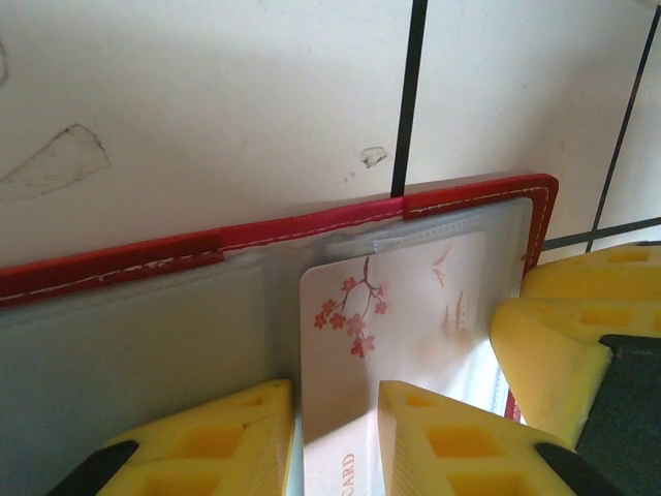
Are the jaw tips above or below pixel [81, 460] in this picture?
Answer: above
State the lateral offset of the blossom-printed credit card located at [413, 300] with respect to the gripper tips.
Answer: 1.9 cm right
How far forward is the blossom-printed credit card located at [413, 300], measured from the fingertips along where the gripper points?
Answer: 1.3 cm
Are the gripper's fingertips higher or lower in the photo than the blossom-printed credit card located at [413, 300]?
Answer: lower
